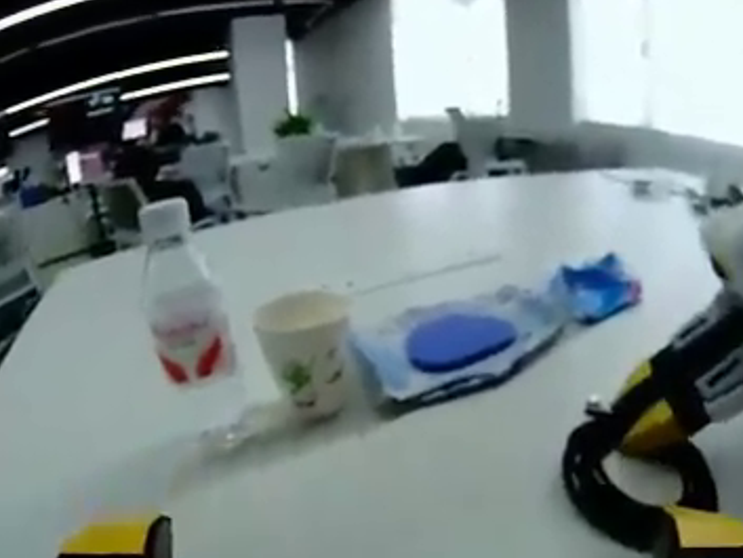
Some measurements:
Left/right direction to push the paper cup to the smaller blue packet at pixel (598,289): right.
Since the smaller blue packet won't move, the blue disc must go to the right in the image to meet it.
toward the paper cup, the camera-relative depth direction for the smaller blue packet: closer
